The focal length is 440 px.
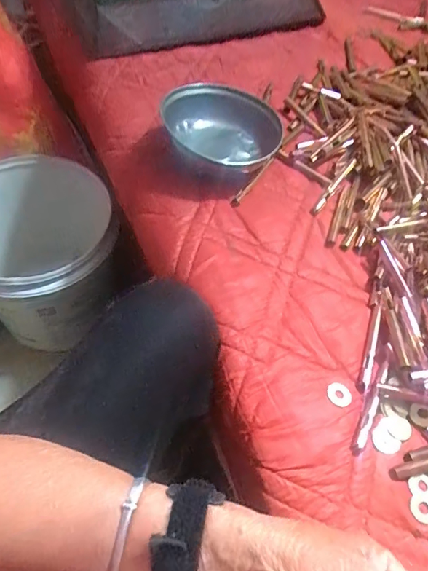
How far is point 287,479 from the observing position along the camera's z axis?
0.34 m

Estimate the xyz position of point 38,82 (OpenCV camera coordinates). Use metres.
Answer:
(-0.278, -0.320, 0.688)

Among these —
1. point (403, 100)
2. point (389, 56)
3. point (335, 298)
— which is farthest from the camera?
point (389, 56)

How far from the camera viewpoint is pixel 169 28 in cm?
61.9

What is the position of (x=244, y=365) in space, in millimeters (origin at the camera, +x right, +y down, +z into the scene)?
(28, 71, 388)

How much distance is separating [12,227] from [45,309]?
0.903 ft

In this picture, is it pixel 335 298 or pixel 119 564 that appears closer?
pixel 119 564

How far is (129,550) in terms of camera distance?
0.25 m

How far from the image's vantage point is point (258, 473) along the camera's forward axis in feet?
1.15

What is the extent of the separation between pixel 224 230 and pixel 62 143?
0.55m

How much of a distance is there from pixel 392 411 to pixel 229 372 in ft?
0.47

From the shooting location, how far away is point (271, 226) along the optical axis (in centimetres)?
47.6

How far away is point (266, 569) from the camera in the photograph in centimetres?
23.8

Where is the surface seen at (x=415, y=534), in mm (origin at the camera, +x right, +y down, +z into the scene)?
(153, 188, 330)

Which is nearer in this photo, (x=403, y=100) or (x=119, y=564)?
(x=119, y=564)

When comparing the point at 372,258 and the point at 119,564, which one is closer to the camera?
the point at 119,564

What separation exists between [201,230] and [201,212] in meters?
0.02

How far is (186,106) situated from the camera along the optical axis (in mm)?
514

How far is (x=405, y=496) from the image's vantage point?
1.128 feet

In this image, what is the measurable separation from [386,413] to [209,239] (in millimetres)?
236

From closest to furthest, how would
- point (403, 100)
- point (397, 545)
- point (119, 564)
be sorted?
point (119, 564), point (397, 545), point (403, 100)

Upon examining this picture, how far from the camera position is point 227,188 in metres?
0.48

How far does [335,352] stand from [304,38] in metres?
0.52
